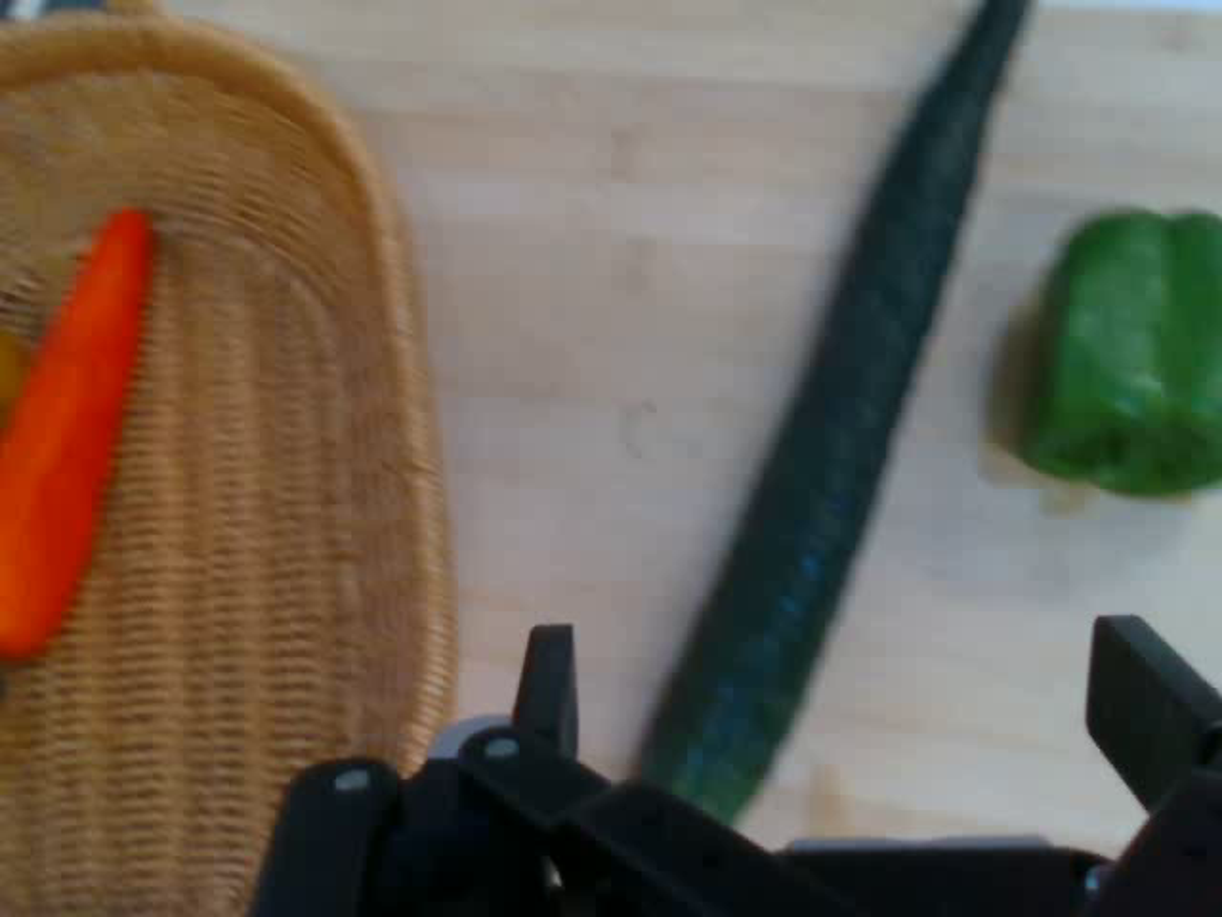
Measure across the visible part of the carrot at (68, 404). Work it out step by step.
Actual span ≈ 16.7 cm
Endpoints: (4, 662), (116, 214)
Span in pixels = sqrt((116 - 4)^2 + (662 - 214)^2) = 462 px
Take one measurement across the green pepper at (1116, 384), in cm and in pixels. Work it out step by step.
Actual span ≈ 8.5 cm
Endpoints: (1116, 213), (1116, 493)
Span in pixels = 493 - 213 = 280 px
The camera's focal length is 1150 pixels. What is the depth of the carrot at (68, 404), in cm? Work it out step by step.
Distance from the camera = focal length * actual span / span in pixels = 1150 * 16.7 / 462 = 41.6 cm
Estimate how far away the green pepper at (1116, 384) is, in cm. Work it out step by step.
Distance from the camera = focal length * actual span / span in pixels = 1150 * 8.5 / 280 = 34.9 cm
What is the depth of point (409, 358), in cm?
38.1
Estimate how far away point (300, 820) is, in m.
0.116
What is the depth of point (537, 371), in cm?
42.6
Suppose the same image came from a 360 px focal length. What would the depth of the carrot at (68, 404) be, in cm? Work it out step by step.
Distance from the camera = focal length * actual span / span in pixels = 360 * 16.7 / 462 = 13.0 cm
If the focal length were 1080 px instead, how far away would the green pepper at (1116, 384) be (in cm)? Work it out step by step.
Distance from the camera = focal length * actual span / span in pixels = 1080 * 8.5 / 280 = 32.8 cm
